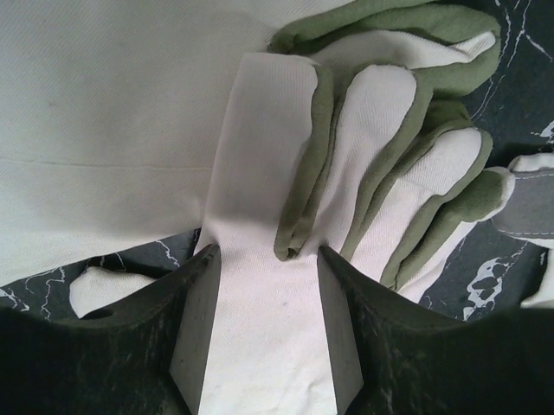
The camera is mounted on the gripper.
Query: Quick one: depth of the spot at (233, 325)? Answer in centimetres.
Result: I'd say 18.3 centimetres.
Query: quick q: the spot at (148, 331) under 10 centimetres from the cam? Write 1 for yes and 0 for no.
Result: 1
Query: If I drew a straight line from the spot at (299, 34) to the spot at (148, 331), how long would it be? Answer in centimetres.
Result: Close to 9.3 centimetres.
